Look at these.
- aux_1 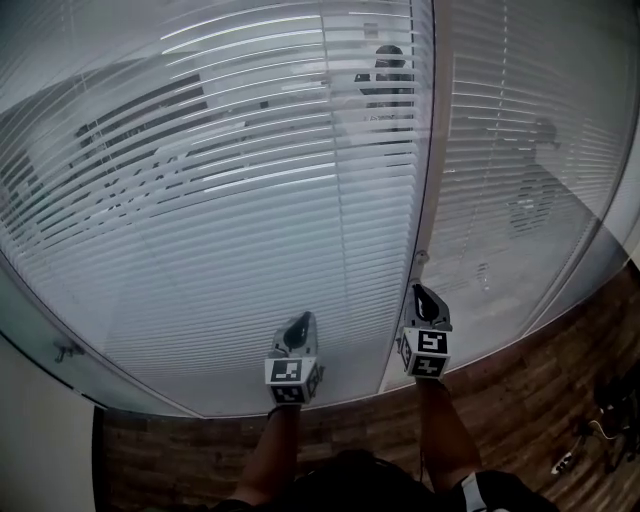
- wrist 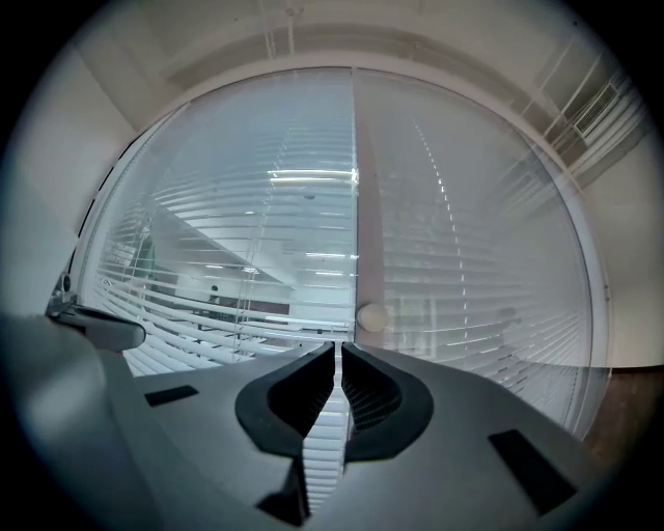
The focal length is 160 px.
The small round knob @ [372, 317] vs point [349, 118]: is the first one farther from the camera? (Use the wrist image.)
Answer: no
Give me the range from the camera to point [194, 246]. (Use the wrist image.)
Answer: around 0.221 metres
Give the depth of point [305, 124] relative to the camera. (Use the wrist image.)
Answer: around 0.309 metres
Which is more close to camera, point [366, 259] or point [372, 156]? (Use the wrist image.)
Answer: point [366, 259]
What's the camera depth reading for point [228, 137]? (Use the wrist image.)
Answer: around 0.311 metres
